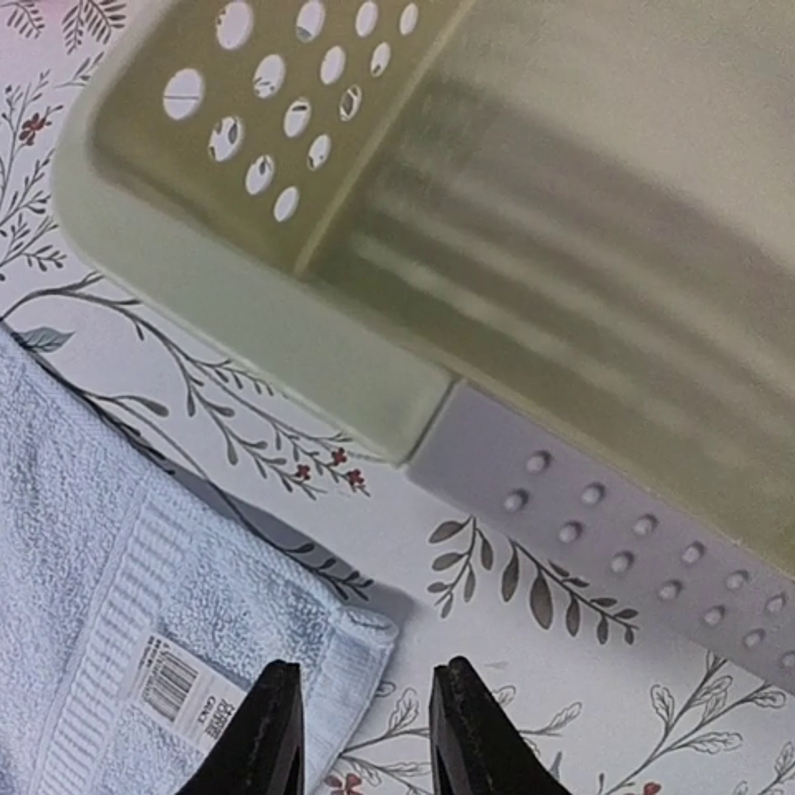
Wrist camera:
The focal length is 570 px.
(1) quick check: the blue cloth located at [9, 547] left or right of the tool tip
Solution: Left
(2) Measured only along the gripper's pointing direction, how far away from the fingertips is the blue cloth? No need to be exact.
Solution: Around 62 mm
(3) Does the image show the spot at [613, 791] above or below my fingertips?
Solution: Below
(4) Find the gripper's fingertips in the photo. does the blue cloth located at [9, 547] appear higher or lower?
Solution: Higher
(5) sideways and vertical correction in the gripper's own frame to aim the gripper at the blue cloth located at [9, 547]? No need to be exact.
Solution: Left 119 mm, down 28 mm
